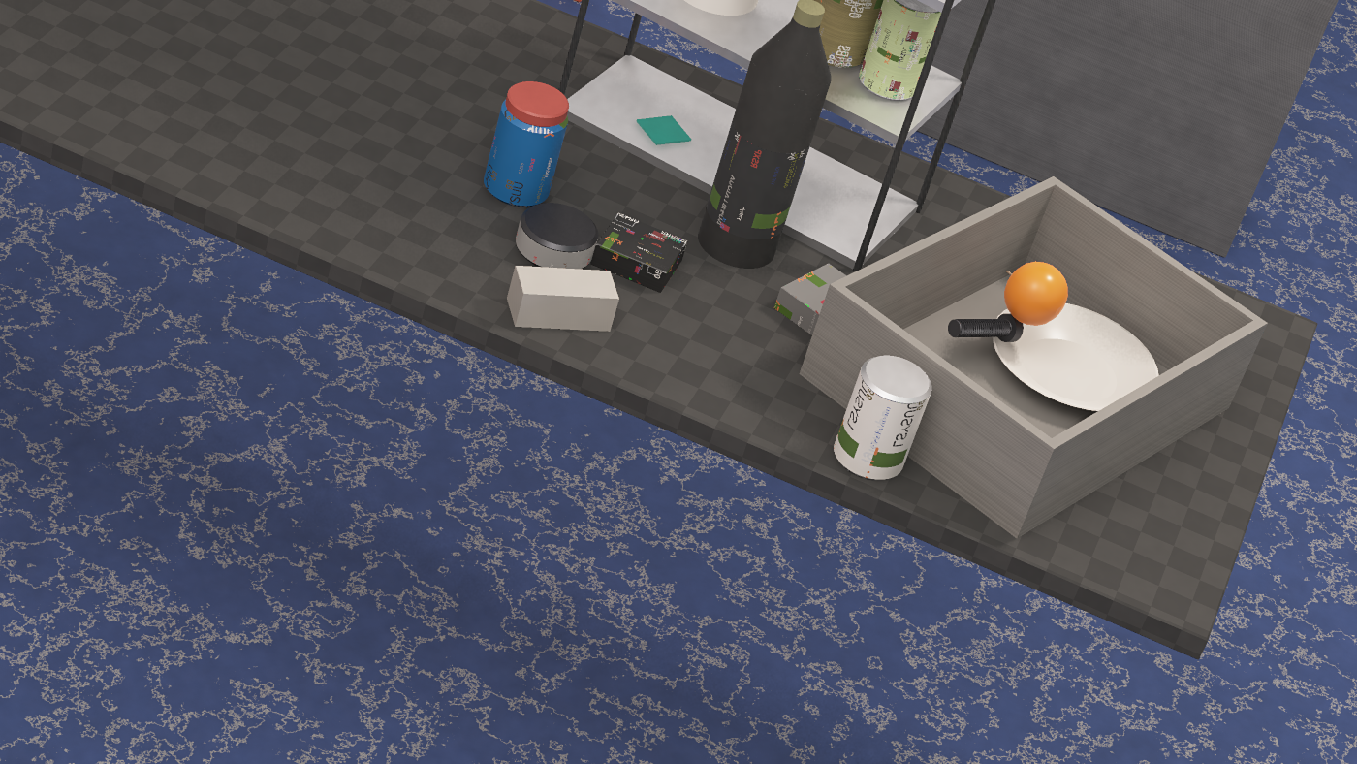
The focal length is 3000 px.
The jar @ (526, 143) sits 3.21 meters from the camera.
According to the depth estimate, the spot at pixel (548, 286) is 3.09 meters from the camera.
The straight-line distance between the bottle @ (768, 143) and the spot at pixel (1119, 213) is 2.00 meters.
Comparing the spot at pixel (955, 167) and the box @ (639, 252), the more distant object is the spot at pixel (955, 167).
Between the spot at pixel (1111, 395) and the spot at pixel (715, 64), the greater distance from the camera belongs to the spot at pixel (715, 64).
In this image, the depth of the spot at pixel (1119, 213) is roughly 5.06 meters.
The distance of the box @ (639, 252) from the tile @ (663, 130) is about 0.27 meters.
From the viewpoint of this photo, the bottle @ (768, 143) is 3.18 meters away.
